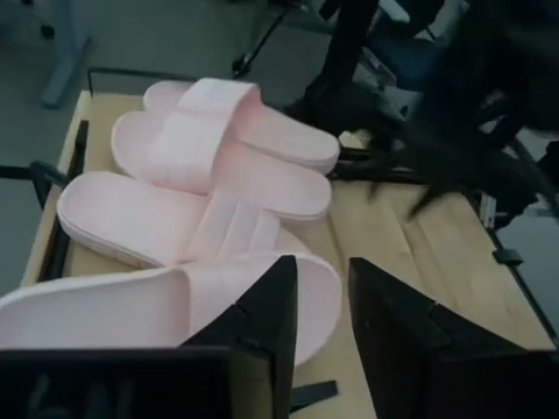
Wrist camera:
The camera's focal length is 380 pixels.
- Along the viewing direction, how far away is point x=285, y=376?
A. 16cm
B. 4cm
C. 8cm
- C.
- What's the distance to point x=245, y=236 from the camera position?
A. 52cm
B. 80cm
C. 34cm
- C.
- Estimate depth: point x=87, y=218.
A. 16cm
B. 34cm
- B.
